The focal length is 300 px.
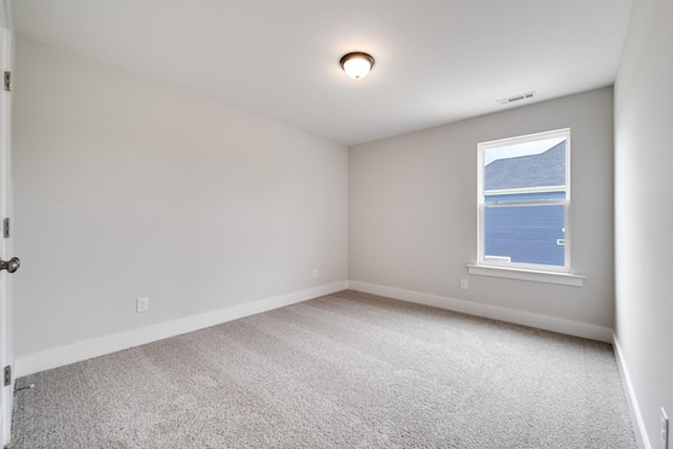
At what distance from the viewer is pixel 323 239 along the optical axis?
4664mm

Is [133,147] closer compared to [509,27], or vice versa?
[509,27]

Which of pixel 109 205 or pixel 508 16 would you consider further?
pixel 109 205

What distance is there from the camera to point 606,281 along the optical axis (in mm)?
2765

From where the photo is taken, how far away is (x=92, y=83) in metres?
2.57

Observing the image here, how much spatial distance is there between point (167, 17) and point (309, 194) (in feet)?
8.82

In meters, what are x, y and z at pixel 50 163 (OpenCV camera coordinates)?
(-2.18, -0.46, 2.39)

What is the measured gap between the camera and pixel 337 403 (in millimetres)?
1913

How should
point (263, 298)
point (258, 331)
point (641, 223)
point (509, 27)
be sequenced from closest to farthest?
point (641, 223) < point (509, 27) < point (258, 331) < point (263, 298)

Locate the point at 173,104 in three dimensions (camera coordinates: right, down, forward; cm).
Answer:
(-160, -118, 301)

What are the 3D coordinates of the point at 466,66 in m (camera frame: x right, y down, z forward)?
(1.10, -1.33, 2.47)

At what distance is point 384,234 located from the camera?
4580 millimetres

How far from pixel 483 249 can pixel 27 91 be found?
4499 millimetres

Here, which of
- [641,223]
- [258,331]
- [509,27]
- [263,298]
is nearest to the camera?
[641,223]

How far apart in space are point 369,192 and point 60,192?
11.7ft

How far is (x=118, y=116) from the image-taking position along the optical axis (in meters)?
2.70

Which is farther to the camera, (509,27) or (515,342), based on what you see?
(515,342)

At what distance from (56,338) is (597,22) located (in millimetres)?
4495

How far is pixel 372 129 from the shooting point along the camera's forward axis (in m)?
4.18

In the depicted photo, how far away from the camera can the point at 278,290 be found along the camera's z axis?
13.2ft

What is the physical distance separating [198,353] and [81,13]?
260 cm

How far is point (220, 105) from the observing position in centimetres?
337

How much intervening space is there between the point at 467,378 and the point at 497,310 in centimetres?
157
